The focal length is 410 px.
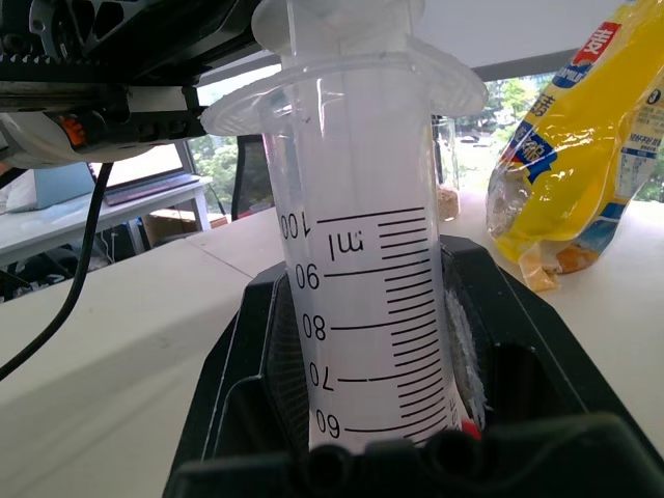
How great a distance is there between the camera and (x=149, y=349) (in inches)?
12.93

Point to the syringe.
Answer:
(363, 281)

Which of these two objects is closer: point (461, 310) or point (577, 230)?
point (461, 310)

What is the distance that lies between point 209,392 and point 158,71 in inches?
3.55

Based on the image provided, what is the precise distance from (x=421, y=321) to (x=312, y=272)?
0.90 inches

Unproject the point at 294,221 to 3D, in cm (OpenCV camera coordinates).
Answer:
(-0.6, -0.5, 8.0)

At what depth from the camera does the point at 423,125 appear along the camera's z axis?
0.078 metres

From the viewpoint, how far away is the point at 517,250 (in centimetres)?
30.7

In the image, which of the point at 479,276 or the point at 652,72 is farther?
the point at 652,72

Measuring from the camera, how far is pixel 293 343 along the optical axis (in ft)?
0.263

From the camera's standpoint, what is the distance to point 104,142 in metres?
0.128

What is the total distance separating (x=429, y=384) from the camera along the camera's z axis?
8.1 cm

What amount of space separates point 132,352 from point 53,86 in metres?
0.269

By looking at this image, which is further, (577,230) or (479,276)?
(577,230)

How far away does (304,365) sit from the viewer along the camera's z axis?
0.271 feet

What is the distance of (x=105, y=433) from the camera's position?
24.5 cm

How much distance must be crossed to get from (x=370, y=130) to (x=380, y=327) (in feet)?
0.118

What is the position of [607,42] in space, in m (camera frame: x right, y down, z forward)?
(0.185, -0.136, 0.266)
